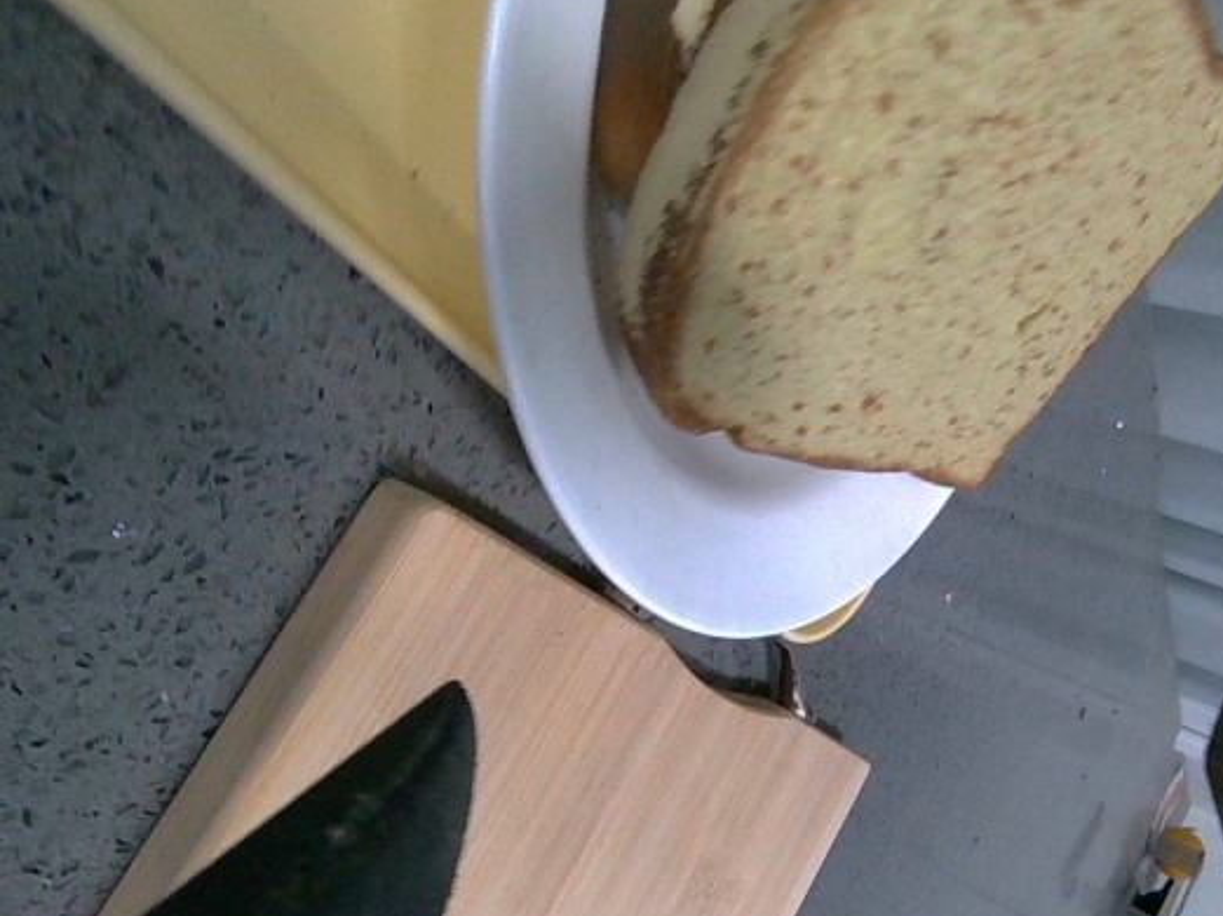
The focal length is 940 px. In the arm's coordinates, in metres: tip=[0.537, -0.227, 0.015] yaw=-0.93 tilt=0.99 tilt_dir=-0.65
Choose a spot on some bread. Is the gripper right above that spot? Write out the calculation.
Bread: at (916, 179)
Going straight down, the gripper lands at: (327, 557)
Gap right in the image ≈ 0.062 m
Gap up in the image ≈ 0.062 m
Image right, in the arm's axes = (cos(yaw), sin(yaw)) = (cos(-0.93), sin(-0.93)) = (0.598, -0.802)
Image up, in the arm's axes = (-sin(yaw), cos(yaw)) = (0.802, 0.598)
Move = gap right × image right + gap up × image up = 0.062 × (0.598, -0.802) + 0.062 × (0.802, 0.598) = (0.087, -0.013) m
Target = tip + move = (0.537, -0.227) + (0.087, -0.013) = (0.624, -0.240) m
Length of the move = √(0.087² + (-0.013)²) = 0.088 m
Lined up (within 0.02 m)? 0.088 ≥ 0.02, so no
